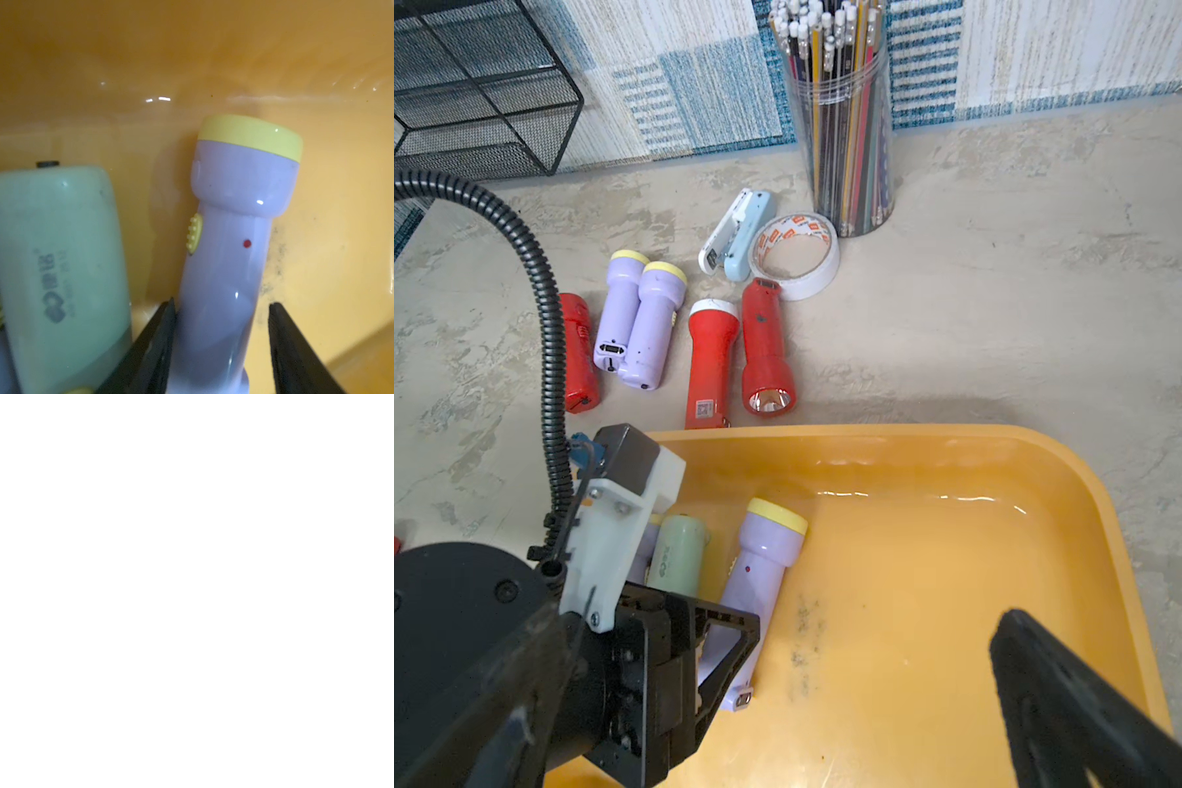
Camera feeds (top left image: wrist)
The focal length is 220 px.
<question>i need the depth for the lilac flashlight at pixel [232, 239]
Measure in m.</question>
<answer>~0.086 metres</answer>
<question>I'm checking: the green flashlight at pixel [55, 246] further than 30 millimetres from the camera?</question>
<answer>yes</answer>
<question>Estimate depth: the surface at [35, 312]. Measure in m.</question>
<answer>~0.071 metres</answer>
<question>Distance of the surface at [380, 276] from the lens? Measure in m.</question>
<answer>~0.170 metres</answer>
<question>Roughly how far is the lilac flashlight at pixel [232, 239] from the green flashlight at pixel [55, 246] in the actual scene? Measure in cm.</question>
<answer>~5.7 centimetres</answer>
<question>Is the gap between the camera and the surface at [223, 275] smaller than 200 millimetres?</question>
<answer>yes</answer>
